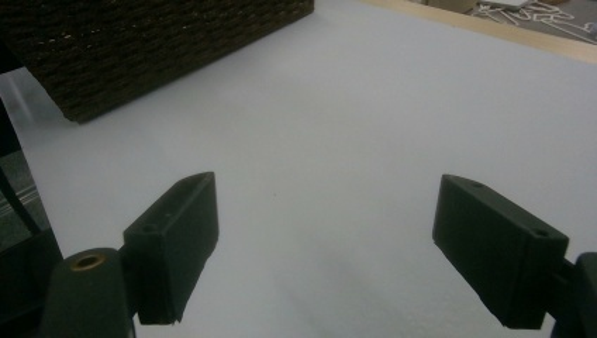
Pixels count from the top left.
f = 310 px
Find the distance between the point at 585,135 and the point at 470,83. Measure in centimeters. Straight line: 10.7 cm.
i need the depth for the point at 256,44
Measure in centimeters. About 42.3 cm from the camera.
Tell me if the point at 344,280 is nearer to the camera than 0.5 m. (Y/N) Y
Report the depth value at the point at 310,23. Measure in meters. It's roughly 0.455 m from the lens.
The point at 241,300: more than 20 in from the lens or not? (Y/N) N
